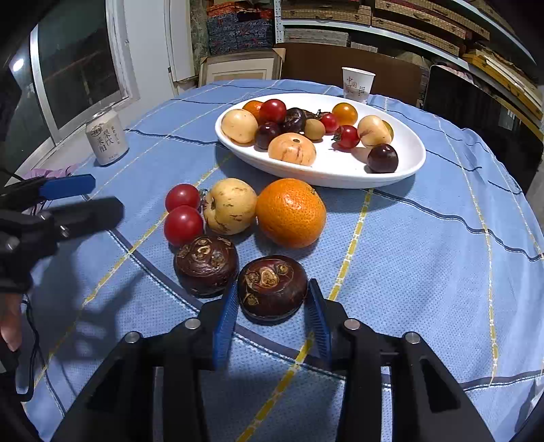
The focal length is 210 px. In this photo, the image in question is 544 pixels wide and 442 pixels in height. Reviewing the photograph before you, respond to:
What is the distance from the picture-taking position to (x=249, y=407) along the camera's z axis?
0.08 m

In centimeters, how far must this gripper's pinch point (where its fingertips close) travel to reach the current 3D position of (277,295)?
2.2

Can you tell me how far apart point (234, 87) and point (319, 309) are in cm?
60.0

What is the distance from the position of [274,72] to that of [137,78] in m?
0.89

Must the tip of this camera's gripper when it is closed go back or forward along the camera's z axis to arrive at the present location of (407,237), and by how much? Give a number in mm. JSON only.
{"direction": "forward", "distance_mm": 21}

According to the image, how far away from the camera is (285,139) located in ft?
0.56

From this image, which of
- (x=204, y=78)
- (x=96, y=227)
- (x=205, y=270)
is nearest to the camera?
(x=96, y=227)

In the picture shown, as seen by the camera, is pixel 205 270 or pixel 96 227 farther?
pixel 205 270

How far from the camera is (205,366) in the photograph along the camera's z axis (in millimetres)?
62

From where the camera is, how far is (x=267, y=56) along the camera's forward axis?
0.96 m

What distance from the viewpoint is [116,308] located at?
0.12m

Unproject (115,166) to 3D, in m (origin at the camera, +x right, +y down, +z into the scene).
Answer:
(-0.253, -0.104, 0.252)

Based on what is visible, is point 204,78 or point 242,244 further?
point 204,78

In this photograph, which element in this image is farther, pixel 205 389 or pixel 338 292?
pixel 338 292

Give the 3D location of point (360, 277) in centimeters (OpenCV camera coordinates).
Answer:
(5.9, 3.1, 13.1)

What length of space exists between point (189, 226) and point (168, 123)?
0.32 m

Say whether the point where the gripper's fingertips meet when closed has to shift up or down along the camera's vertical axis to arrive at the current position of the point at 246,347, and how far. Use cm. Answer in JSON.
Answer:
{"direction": "down", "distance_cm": 3.0}

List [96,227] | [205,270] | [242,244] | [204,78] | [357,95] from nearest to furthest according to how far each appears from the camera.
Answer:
[96,227]
[205,270]
[242,244]
[357,95]
[204,78]

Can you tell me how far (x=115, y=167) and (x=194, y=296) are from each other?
0.28m

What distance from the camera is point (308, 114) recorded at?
24.2 cm

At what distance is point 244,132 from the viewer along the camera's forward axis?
0.21m

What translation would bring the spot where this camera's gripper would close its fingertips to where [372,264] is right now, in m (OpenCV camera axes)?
(0.070, -0.013, 0.008)

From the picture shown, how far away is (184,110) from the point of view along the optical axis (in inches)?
14.79

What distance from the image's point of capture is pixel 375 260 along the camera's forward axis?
0.455ft

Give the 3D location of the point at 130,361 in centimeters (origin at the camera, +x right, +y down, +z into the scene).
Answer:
(-5.0, 4.5, 4.9)

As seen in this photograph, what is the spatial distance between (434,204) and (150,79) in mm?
1574

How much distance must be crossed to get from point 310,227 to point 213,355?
8.8 cm
